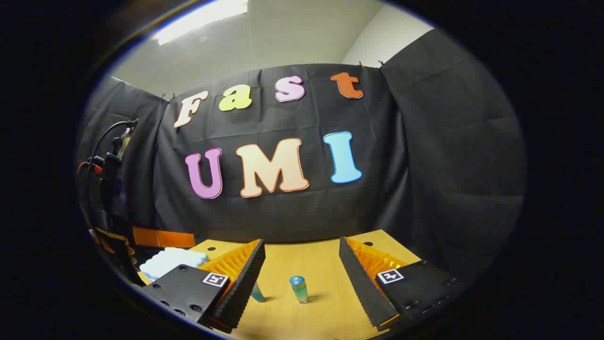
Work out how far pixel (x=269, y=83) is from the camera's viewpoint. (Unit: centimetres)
I'd estimate 84.5 centimetres.
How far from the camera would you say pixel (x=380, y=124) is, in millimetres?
Somewhere near 783 millimetres.
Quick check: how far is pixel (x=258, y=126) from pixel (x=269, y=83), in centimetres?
Roughly 40.2 centimetres.
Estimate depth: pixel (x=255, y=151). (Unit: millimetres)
Its depth is about 791 millimetres.
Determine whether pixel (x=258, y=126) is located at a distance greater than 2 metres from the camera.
No
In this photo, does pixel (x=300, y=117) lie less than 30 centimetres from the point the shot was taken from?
No
